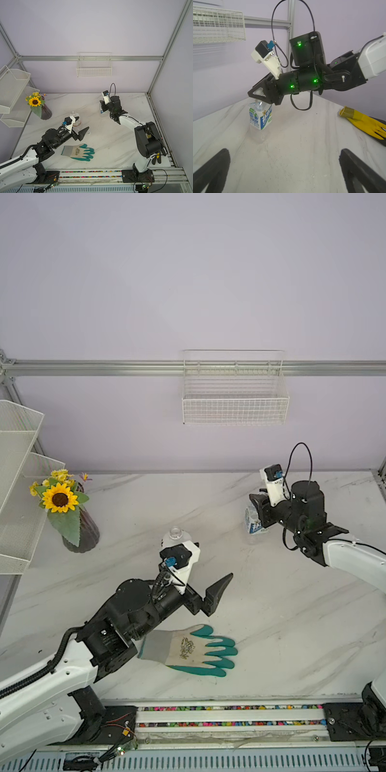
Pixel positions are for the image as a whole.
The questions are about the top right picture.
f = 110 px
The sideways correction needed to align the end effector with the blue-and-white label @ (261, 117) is 8.0 cm to the left.
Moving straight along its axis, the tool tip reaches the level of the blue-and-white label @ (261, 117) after 22.8 cm.
